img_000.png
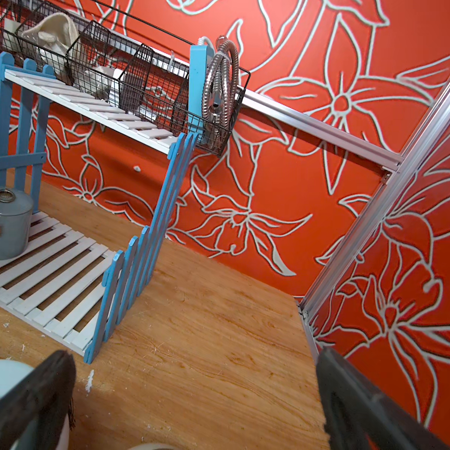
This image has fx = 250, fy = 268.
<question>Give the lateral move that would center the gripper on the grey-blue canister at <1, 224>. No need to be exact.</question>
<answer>293 millimeters left</answer>
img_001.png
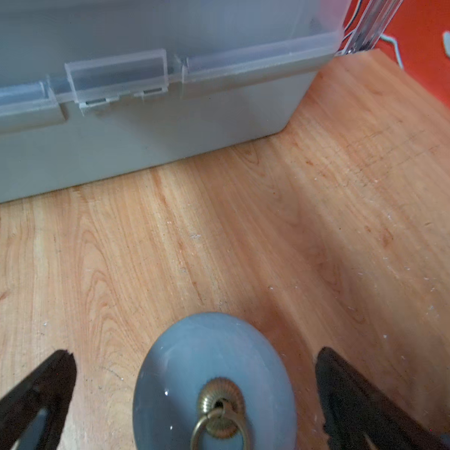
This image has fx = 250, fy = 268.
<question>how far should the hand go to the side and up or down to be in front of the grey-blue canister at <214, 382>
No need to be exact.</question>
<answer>9 millimeters right, 22 millimeters down</answer>
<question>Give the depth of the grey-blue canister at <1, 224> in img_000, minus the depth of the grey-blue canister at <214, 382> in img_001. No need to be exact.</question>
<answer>268 millimeters</answer>
